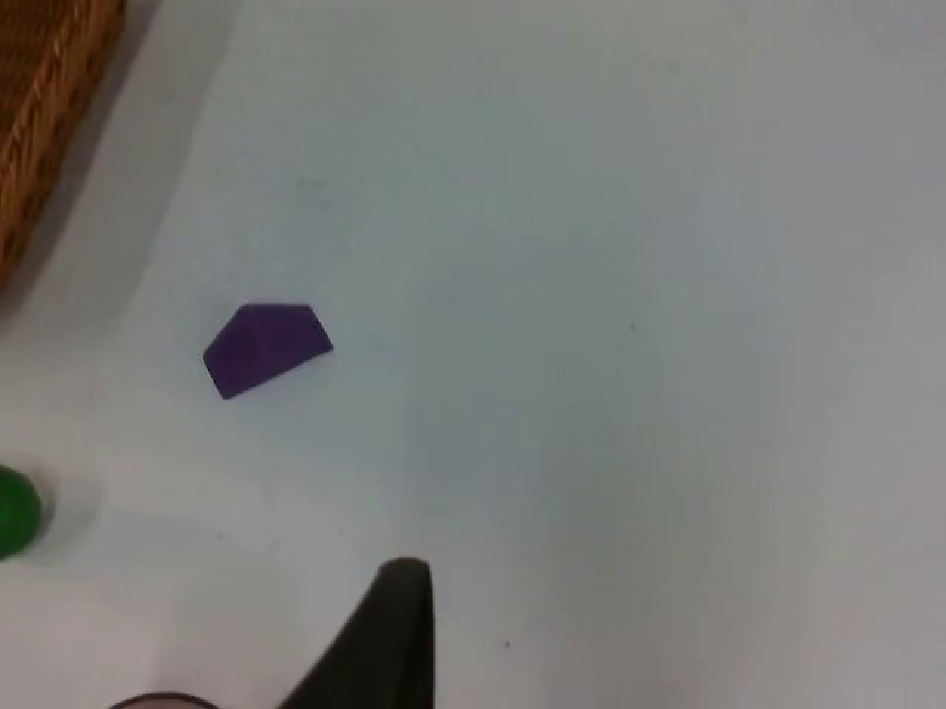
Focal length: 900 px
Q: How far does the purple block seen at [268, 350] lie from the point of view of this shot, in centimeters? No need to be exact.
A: Around 42 centimeters.
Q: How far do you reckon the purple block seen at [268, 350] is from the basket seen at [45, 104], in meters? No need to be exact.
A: Around 0.17 meters.
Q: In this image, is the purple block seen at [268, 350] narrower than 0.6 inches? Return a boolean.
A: False
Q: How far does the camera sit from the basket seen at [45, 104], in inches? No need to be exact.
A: Around 17 inches.
